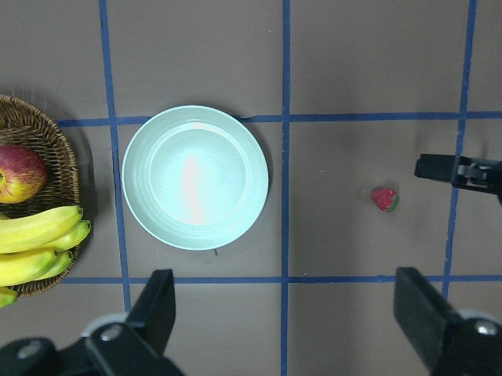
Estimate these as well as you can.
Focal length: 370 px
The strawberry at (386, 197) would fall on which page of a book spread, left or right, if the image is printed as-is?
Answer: Right
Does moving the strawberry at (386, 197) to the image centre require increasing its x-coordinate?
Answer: No
